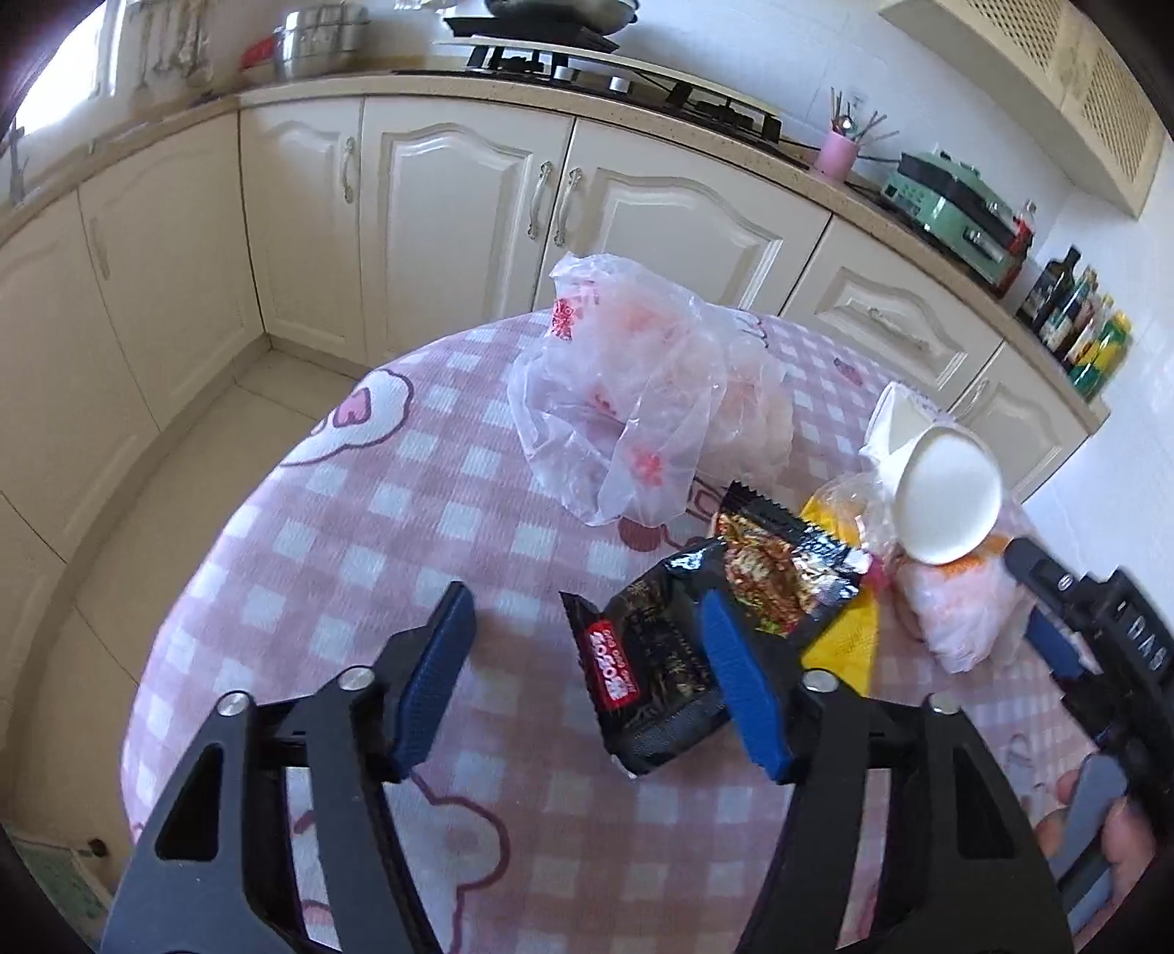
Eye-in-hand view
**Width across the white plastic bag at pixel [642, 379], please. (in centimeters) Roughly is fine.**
11 cm

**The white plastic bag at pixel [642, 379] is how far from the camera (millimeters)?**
149 mm

